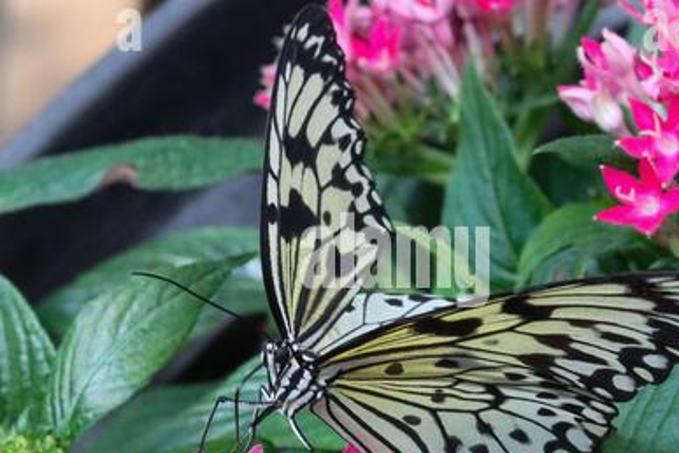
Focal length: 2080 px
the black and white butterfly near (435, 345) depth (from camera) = 27 cm
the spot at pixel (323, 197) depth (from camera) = 29 cm
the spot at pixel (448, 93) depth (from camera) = 36 cm
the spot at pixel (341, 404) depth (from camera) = 28 cm
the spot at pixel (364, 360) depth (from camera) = 28 cm
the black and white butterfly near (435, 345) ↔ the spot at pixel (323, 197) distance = 3 cm
